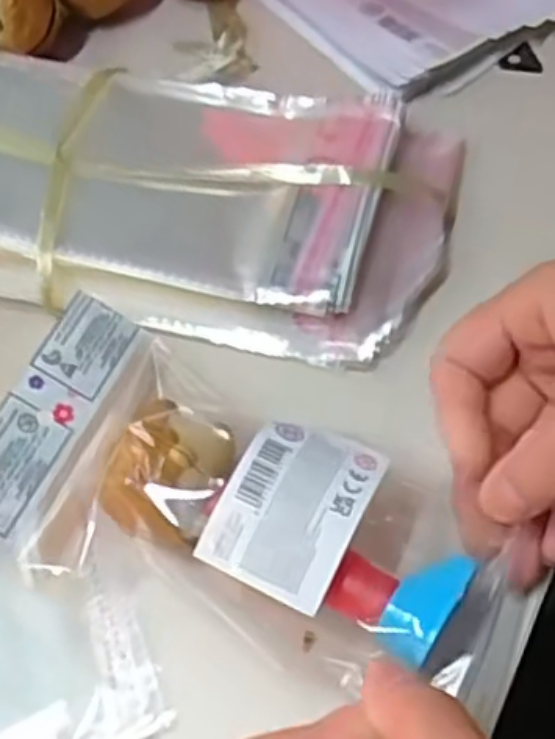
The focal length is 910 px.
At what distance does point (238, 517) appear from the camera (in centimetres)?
27.0

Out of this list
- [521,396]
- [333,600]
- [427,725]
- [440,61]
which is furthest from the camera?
[440,61]

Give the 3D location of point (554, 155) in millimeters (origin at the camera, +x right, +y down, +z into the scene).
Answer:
(113, -87, 382)

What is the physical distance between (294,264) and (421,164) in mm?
72

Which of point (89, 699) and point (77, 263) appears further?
point (77, 263)

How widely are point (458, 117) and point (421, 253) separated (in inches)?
3.23

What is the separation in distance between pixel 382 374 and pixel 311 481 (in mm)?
79

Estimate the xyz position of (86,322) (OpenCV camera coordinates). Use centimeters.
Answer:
(-6.9, -1.7, 32.7)

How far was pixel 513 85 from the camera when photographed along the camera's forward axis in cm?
41.0

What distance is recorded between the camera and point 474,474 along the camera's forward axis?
0.290 m

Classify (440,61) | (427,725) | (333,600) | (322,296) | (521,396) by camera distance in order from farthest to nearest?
(440,61) > (322,296) > (521,396) > (333,600) > (427,725)

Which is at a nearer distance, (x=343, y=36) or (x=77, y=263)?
(x=77, y=263)

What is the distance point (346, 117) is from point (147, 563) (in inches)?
7.75

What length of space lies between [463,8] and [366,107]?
84 mm

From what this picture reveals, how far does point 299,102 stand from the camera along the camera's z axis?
1.292 ft

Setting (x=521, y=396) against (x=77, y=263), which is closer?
(x=521, y=396)

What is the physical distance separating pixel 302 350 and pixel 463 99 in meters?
0.144

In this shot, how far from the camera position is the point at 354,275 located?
0.342 meters

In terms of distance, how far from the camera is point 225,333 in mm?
353

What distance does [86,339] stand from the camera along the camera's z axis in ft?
1.067

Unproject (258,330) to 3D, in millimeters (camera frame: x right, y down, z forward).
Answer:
(-7, -15, 350)

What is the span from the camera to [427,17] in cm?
42.1

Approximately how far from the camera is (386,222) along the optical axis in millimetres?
356
